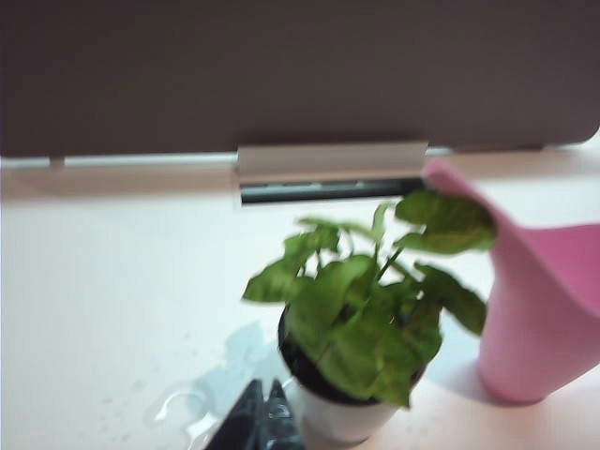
[request] How far back from the lens is the surface at <547, 427>? In centimeters, please.
[reply] 47.5 cm
[request] How far from the camera would you say the surface at <273, 327> is? In centimeters, please.
[reply] 54.8 cm
[request] What is the distance between the surface at <547, 427> and the surface at <85, 267>, measured point to point? In centimeters, please.
[reply] 61.4 cm
[request] Where along the depth axis is the surface at <237, 232>, counting from the camera? In centimeters, please.
[reply] 67.8 cm
[request] Is the surface at <184, 175> or is the surface at <563, 334> the farther one from the camera?
[reply] The surface at <184, 175>
